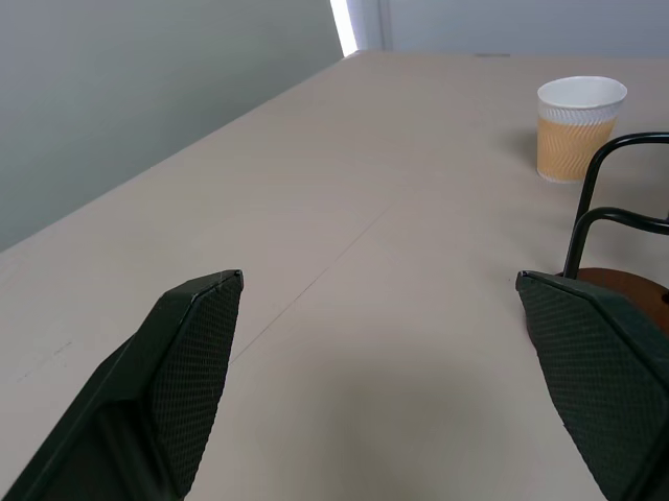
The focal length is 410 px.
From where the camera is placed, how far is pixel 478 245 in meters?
0.332

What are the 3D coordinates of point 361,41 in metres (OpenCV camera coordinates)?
(0.066, -0.505, 0.971)

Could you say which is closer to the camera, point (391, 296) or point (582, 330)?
point (582, 330)

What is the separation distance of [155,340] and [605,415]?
3.01 inches

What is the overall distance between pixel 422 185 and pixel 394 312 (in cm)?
17.2

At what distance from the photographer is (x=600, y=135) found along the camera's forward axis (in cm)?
34.2

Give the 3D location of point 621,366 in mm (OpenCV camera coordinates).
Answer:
(47, 19, 65)

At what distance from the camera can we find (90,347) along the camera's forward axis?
0.340m

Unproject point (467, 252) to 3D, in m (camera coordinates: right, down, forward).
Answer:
(0.108, 0.000, 0.330)

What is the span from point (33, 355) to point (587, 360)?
41.6 centimetres

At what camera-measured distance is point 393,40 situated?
97.2 cm

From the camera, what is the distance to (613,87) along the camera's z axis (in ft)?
1.157

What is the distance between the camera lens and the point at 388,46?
0.994 metres

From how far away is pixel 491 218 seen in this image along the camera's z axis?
1.166 feet

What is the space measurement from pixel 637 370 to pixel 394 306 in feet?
0.799

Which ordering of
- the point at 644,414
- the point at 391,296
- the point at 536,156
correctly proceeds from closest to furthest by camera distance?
the point at 644,414 < the point at 391,296 < the point at 536,156

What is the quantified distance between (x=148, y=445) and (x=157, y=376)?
0.011 m

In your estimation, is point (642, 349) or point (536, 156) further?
point (536, 156)

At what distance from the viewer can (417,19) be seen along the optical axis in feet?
2.981

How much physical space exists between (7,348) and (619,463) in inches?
18.02

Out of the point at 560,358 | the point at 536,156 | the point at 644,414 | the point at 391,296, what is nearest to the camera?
the point at 644,414

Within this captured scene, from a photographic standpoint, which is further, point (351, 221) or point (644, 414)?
point (351, 221)

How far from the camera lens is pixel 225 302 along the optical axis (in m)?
0.090
